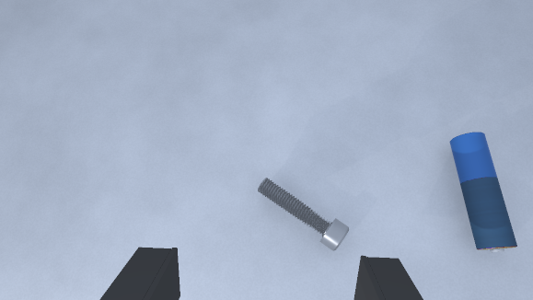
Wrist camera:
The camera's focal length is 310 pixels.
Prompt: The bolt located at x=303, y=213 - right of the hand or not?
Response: yes

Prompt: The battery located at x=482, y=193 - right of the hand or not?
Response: yes

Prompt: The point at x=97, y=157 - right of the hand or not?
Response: no

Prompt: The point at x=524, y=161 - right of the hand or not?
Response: yes

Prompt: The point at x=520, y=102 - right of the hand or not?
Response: yes

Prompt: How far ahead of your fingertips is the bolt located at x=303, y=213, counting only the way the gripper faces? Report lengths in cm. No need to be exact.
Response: roughly 3 cm

